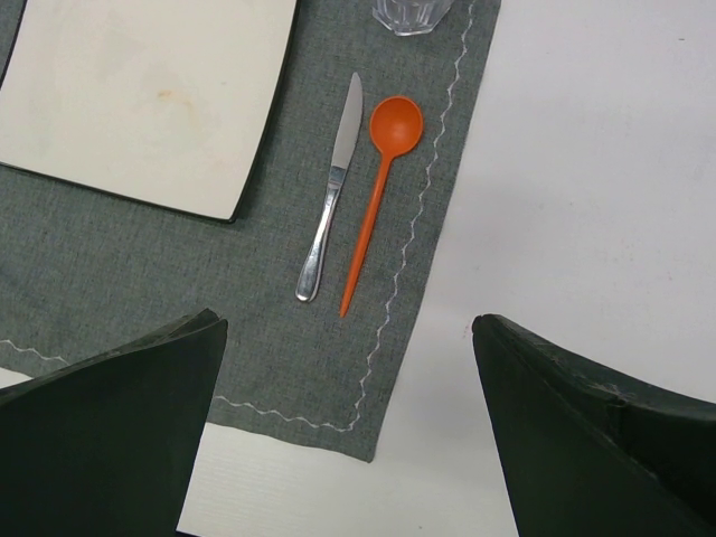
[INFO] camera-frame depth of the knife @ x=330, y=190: 35.0 cm
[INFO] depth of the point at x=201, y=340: 12.8 cm
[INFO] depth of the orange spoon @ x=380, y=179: 34.5 cm
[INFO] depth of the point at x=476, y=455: 34.6 cm
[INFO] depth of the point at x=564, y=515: 8.7 cm
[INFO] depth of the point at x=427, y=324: 34.9 cm
